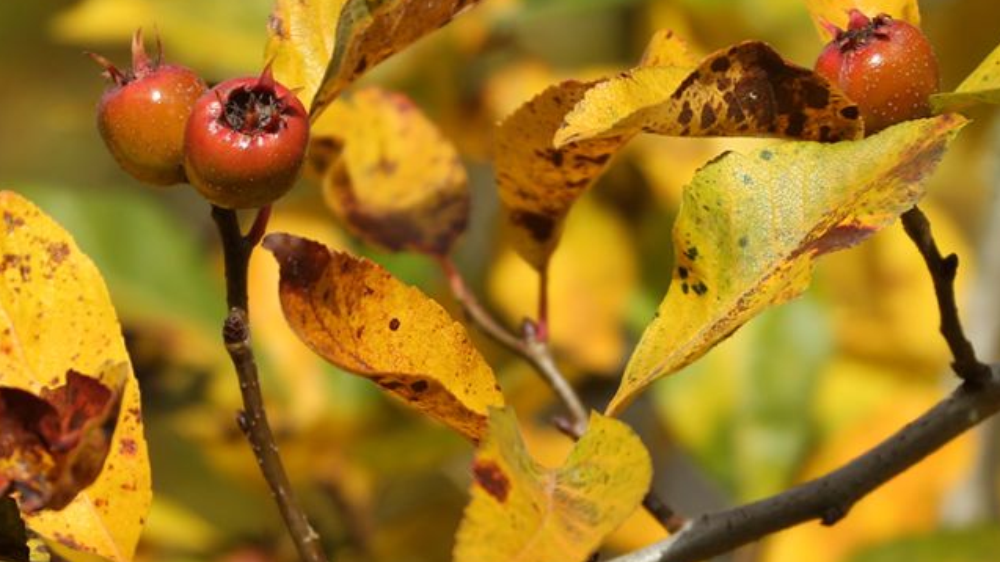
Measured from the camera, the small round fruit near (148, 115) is 0.285 m away.
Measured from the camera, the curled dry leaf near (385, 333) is 0.287 m away.
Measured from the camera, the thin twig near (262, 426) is 0.280 m away.
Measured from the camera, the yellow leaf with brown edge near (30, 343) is 0.295 m away.
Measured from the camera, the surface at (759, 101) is 0.276 m away.
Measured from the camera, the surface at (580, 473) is 0.266 m away.
